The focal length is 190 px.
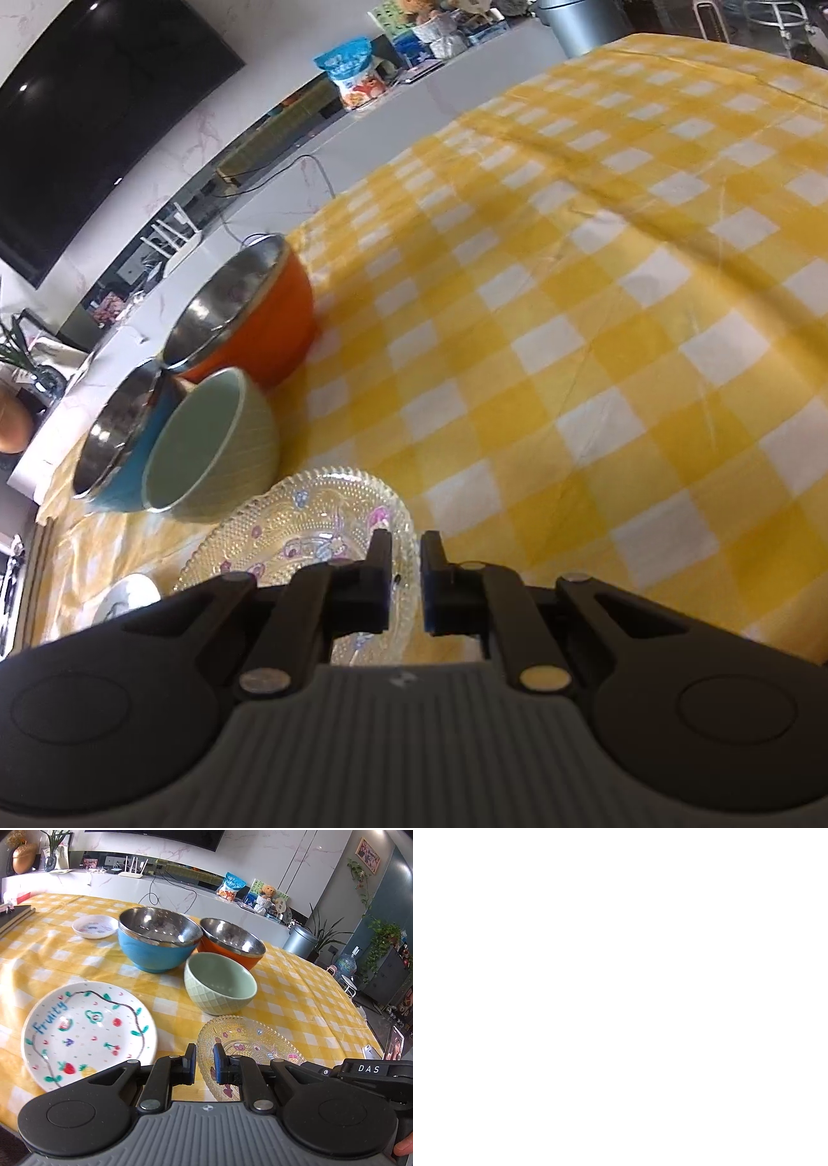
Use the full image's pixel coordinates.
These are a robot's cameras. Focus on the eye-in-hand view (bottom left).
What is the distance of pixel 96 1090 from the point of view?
0.060m

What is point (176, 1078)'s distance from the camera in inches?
3.82

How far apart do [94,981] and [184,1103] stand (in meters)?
0.224

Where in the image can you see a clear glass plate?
[248,1045]

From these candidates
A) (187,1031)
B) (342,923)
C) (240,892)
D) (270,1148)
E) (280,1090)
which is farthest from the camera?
(342,923)

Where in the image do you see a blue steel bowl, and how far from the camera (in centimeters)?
[157,941], 21.4 centimeters

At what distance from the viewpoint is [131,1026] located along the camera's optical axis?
7.48 inches

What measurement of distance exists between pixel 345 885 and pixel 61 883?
2799 millimetres

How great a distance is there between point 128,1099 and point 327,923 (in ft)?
7.696

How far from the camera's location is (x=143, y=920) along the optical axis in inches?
10.80

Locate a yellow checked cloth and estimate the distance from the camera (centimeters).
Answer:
[296, 995], 39.9 centimeters

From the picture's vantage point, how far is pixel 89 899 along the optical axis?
414 mm

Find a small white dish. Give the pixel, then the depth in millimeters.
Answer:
(94, 927), 309 millimeters

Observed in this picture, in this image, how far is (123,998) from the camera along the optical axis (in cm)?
20.7

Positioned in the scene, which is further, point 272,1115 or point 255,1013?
point 255,1013

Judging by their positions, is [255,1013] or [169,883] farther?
[169,883]

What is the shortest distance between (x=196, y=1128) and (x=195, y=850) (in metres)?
1.789

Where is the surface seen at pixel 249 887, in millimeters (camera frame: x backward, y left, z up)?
(-1508, -384, 1058)

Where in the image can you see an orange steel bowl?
(232, 941)

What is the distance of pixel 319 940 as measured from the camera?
169.5 cm

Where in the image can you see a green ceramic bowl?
(219, 988)

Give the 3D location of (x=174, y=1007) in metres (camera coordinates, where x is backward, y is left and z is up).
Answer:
(-0.242, 0.042, -0.006)

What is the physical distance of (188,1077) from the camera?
0.099 metres
